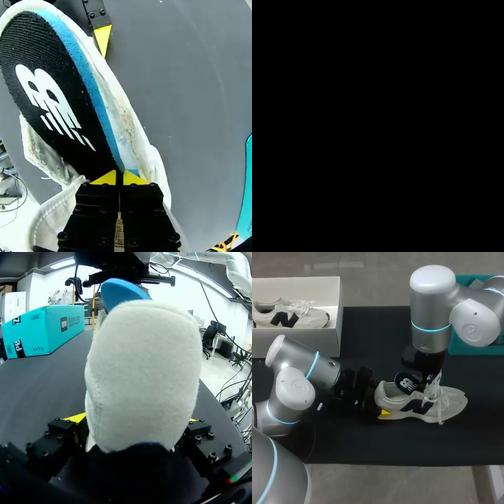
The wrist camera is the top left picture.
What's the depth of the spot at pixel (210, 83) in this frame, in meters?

Estimated at 0.175 meters.

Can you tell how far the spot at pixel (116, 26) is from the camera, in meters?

Depth: 0.155 meters.

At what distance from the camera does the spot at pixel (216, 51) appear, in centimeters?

I'd estimate 16.7 centimeters.

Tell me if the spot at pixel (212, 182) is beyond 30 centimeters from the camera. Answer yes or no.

no

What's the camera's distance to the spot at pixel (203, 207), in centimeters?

Maybe 21.0 centimeters.

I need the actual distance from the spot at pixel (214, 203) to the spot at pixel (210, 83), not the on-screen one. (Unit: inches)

Straight line: 9.3 inches.

